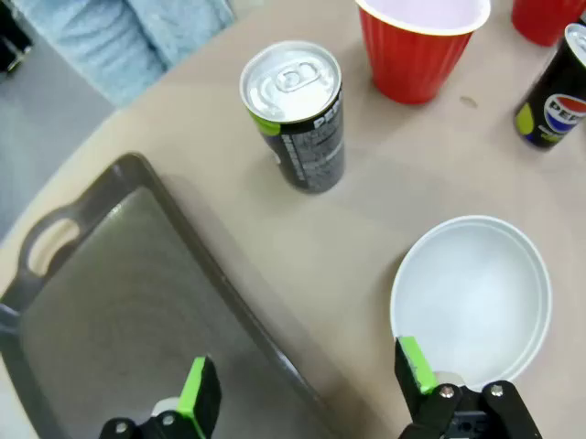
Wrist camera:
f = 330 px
Give me the range from the camera to the dark can @ (x=295, y=113). Reply in plain English.
Relative to the camera, the dark can @ (x=295, y=113) sits at a depth of 15.8 cm.
What's the range from the camera to the bowl @ (x=472, y=296)? Reply in plain English.
The bowl @ (x=472, y=296) is at a depth of 21.1 cm.
Which of the two, the point at (x=30, y=67) or the point at (x=224, y=295), is further from the camera? Reply in plain English.
Between the point at (x=30, y=67) and the point at (x=224, y=295), the greater distance from the camera belongs to the point at (x=30, y=67).
Is the point at (x=139, y=178) further away from the camera than the point at (x=61, y=99)?
no
is the point at (x=277, y=405) further away than 10 cm from cam
yes
